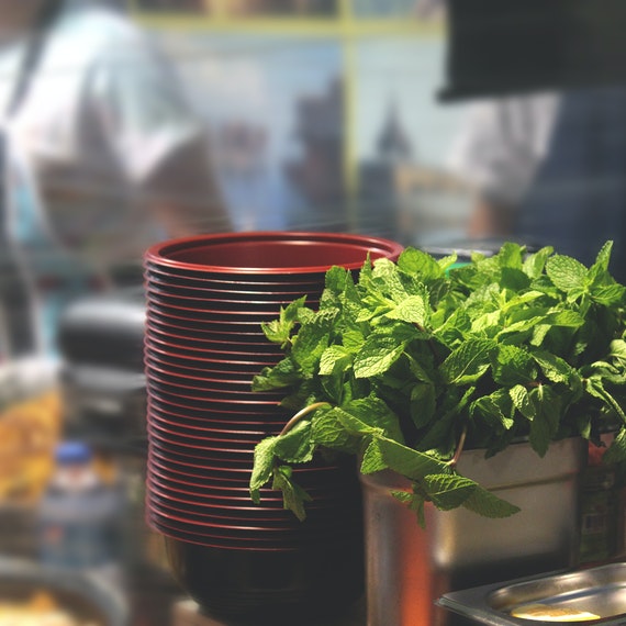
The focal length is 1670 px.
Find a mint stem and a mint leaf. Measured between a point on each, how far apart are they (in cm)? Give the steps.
Mint stem: pixel (302, 415), depth ≈ 115.0 cm
Mint leaf: pixel (405, 459), depth ≈ 107.8 cm
Offset across the image ≈ 7.1 cm
Depth offset = 115.0 - 107.8 = 7.2 cm
Total distance = sqrt(offset across the image^2 + depth offset^2) = sqrt(7.1^2 + 7.2^2) = 10.1 cm
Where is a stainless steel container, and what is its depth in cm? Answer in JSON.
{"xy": [470, 535], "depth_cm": 112.9}
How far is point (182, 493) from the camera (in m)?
1.222
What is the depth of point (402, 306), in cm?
110.8
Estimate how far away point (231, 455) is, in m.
1.197
